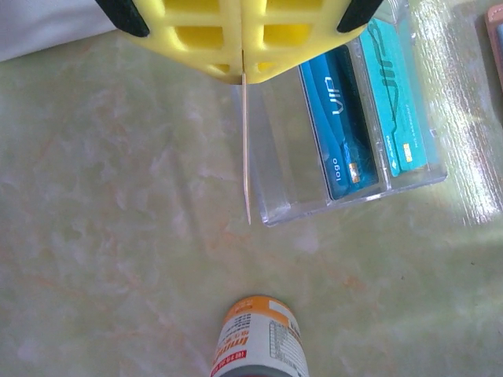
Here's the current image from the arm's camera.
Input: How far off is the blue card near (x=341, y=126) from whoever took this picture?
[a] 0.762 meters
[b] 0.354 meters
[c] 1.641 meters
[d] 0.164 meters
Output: d
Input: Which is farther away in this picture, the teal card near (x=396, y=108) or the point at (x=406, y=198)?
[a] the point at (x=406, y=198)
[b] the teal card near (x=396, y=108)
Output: a
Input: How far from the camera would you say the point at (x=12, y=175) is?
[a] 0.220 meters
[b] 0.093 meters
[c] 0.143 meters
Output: a
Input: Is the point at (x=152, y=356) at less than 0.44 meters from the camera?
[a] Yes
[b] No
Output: a
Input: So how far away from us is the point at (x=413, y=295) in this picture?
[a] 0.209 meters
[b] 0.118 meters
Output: a
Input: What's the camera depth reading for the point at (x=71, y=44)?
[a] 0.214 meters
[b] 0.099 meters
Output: a
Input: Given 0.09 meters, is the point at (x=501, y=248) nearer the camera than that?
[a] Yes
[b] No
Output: b
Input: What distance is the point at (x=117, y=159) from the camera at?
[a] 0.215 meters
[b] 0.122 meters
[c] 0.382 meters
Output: a
